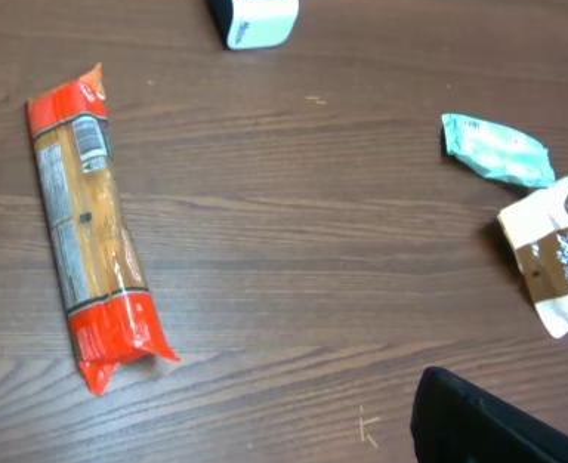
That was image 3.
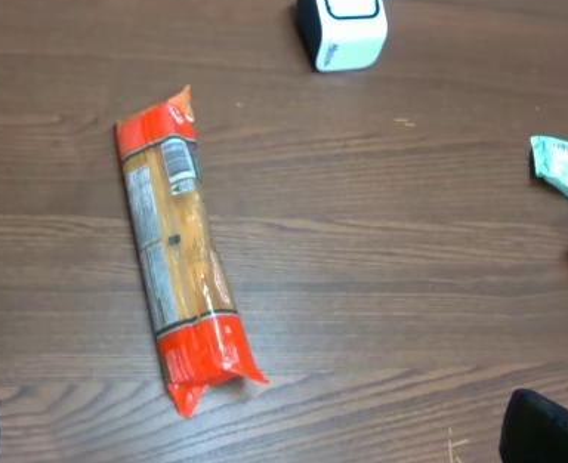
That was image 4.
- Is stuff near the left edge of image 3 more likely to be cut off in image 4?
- no
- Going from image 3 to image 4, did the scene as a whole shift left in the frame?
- no
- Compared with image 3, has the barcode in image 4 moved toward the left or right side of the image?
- right
